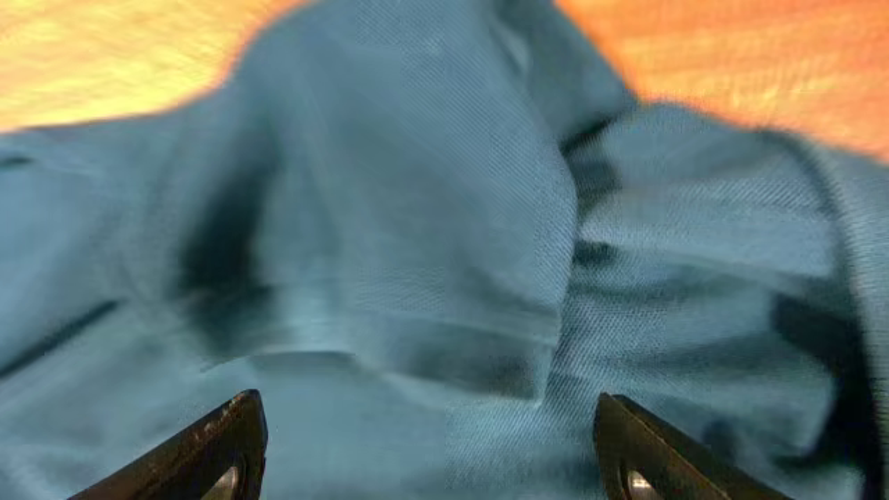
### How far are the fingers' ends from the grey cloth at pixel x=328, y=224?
10.4 centimetres

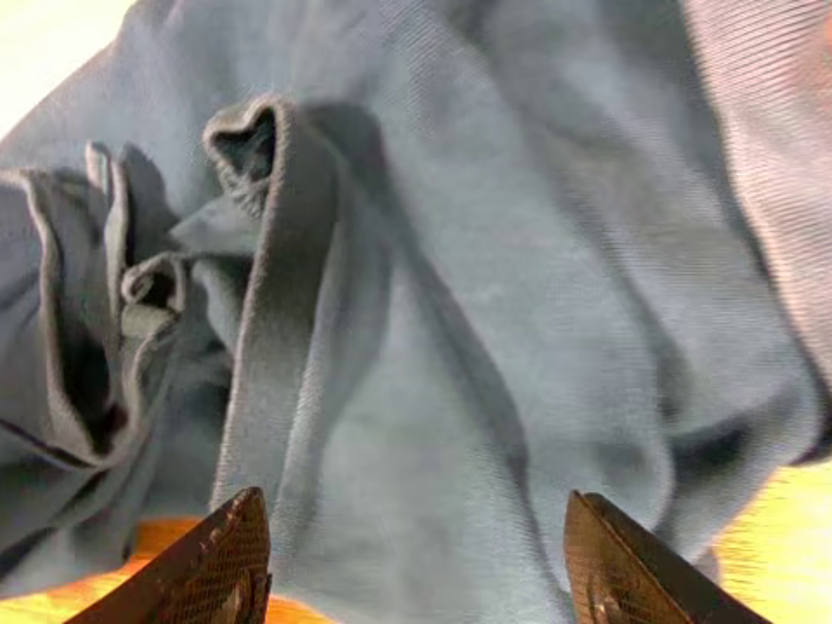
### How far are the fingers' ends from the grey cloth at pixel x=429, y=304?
7.0 centimetres

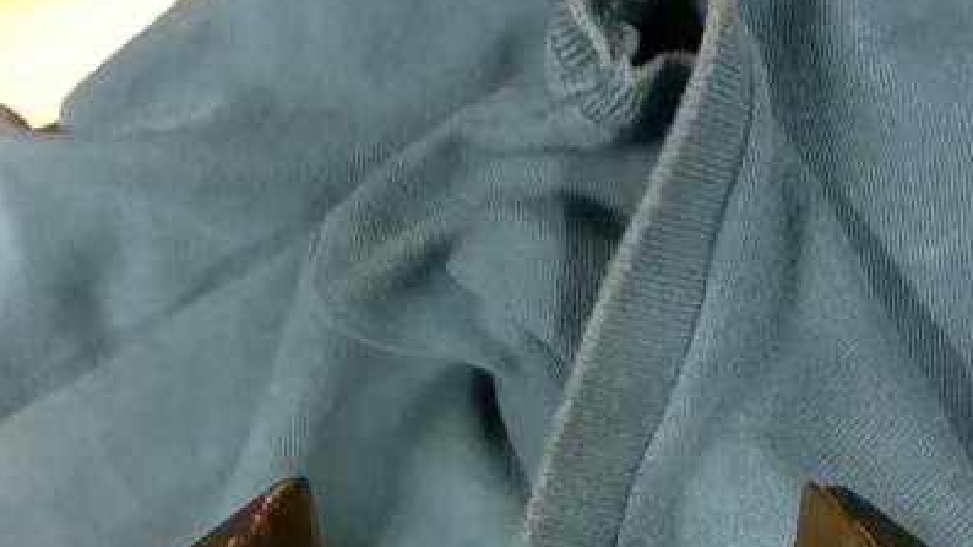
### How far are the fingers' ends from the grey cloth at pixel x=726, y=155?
8.5 centimetres

